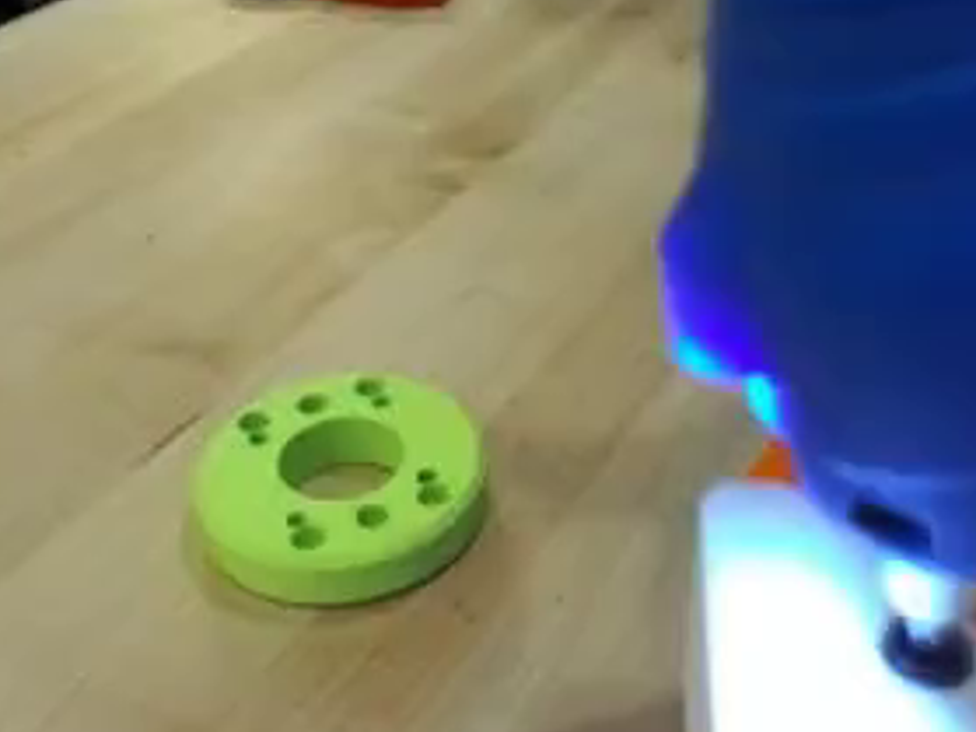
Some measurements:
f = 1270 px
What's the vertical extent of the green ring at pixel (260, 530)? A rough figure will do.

Approximately 0.02 m

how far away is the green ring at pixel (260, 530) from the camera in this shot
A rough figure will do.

Approximately 0.37 m

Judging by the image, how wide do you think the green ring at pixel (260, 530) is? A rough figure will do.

Approximately 0.09 m

